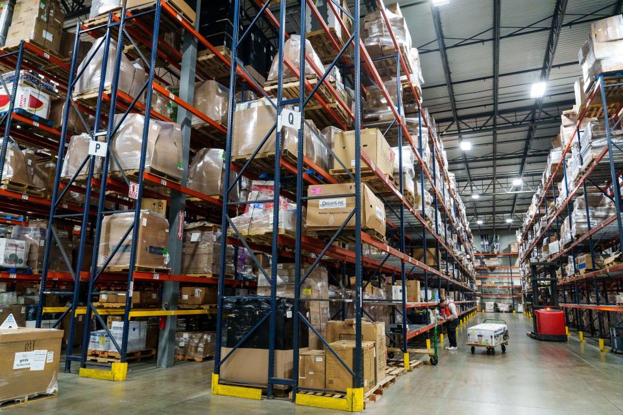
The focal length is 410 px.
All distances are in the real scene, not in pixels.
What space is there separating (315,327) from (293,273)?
0.80 m

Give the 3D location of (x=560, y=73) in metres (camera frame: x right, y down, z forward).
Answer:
(8.69, -4.68, 14.43)

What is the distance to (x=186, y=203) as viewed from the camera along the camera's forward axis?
8.18 metres

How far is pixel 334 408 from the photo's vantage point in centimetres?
439

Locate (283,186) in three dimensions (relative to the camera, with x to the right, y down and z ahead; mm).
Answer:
(-485, -371, 7273)

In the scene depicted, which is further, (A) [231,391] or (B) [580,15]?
(B) [580,15]

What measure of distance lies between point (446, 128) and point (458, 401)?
14697mm

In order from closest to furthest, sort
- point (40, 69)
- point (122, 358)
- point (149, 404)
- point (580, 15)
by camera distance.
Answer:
point (149, 404), point (122, 358), point (40, 69), point (580, 15)

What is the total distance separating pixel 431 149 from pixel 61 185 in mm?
9698

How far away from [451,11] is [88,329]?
38.0 ft

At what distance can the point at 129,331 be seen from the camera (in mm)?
6934

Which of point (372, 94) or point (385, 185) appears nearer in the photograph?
point (385, 185)

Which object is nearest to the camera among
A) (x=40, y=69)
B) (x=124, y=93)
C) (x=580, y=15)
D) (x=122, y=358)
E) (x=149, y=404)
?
(x=149, y=404)

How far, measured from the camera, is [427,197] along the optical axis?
425 inches

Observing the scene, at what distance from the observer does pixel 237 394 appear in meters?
4.86

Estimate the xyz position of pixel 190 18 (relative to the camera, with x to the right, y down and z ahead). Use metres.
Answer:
(-2.19, -3.42, 7.48)

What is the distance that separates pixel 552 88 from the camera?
15438mm

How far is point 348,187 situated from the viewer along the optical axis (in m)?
5.13

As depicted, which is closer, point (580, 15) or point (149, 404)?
point (149, 404)

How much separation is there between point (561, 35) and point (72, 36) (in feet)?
42.9

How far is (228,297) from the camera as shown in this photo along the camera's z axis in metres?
5.25

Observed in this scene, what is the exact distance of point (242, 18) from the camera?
10523 mm

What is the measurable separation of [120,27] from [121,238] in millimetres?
3449
